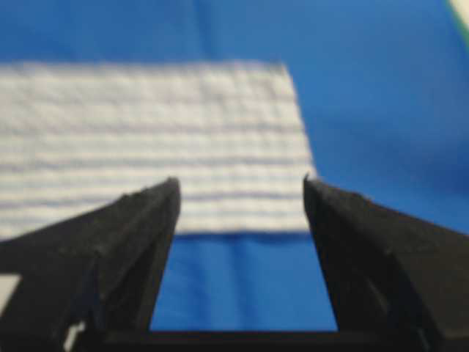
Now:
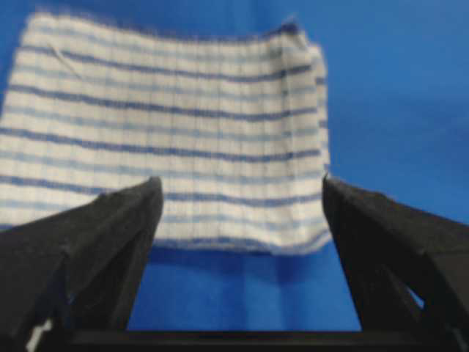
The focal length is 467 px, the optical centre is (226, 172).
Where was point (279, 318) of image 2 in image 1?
[231, 298]
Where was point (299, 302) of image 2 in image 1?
[247, 284]
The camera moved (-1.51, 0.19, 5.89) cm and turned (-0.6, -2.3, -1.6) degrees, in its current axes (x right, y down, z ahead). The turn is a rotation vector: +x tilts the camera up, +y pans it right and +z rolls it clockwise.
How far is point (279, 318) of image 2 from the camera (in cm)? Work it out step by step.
Same point in image 1: (231, 298)
Lens distortion: small
Corrected for the turn = (231, 298) rotated by (0.6, 2.3, 1.6) degrees = (246, 293)
Shift in x = 246 - 279 = -33 px
Pixels from centre = 246 - 226 = 20 px
Depth = (focal length × move right - pixels from centre × move ahead) / shift = (467 × (-1.51) - 20 × 5.89) / (-33) = (-705.17 - 117.8) / (-33) = -822.97 / (-33) = 24.9 cm
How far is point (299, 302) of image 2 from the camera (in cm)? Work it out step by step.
Same point in image 1: (247, 284)
Lens distortion: small
Corrected for the turn = (247, 284) rotated by (0.6, 2.3, 1.6) degrees = (263, 280)
Shift in x = 263 - 299 = -36 px
Pixels from centre = 263 - 226 = 37 px
Depth = (focal length × move right - pixels from centre × move ahead) / shift = (467 × (-1.51) - 37 × 5.89) / (-36) = (-705.17 - 217.93) / (-36) = -923.1 / (-36) = 25.6 cm
